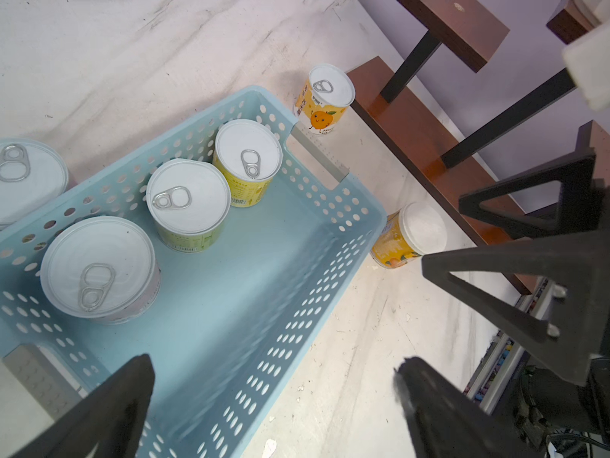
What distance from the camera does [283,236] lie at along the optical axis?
32.7 cm

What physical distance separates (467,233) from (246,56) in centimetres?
46.8

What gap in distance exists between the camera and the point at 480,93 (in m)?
0.551

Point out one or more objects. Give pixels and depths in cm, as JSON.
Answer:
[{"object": "basket", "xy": [236, 294], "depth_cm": 27.8}]

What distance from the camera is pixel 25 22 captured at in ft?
0.920

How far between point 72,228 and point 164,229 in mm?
66

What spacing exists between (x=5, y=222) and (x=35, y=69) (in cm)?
21.8

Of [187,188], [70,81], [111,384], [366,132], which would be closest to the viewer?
[111,384]

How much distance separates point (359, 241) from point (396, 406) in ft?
0.614

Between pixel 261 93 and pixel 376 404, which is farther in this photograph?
pixel 376 404

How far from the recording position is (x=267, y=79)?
41.4 centimetres

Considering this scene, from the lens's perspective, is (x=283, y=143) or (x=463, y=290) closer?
(x=463, y=290)

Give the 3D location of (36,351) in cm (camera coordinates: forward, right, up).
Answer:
(14.4, -16.7, -7.1)

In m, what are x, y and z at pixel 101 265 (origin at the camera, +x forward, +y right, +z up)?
(0.185, -0.158, -0.026)

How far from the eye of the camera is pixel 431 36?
0.402 meters

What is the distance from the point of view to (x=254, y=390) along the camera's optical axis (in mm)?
212

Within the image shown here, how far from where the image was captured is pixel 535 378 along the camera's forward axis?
1.266 ft

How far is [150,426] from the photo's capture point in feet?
0.647
